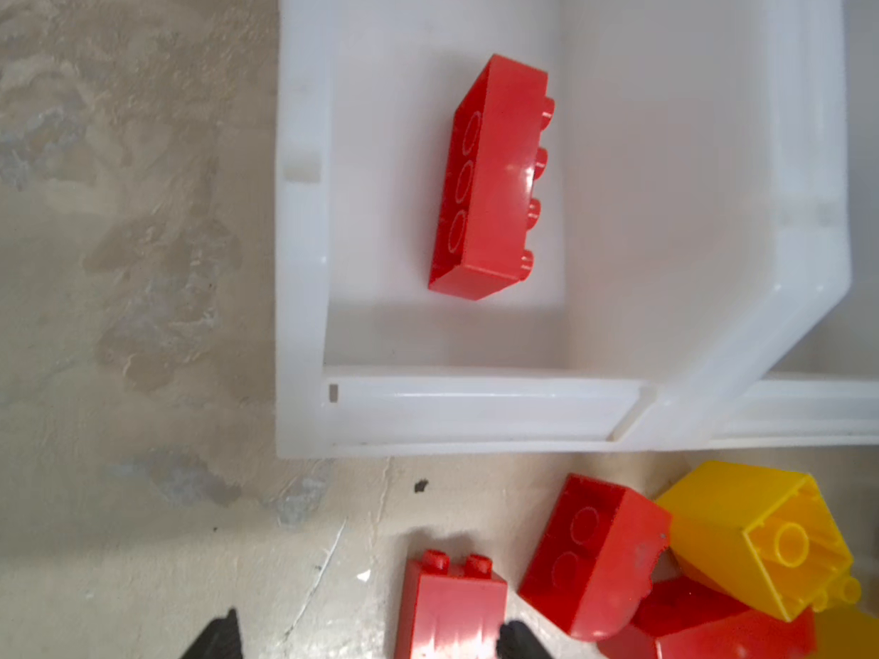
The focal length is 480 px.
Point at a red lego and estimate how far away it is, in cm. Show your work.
Pixel: (587, 581)
Endpoints: (566, 631), (628, 488)
Size in the image = sqrt((628 - 566)^2 + (631 - 488)^2) = 156 px
Actual size ≈ 4.6 cm
Depth = focal length * actual size / size in the image = 480 * 4.6 / 156 = 14.2 cm
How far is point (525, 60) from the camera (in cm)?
18.2
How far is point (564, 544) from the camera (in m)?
0.17
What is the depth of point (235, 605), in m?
0.16
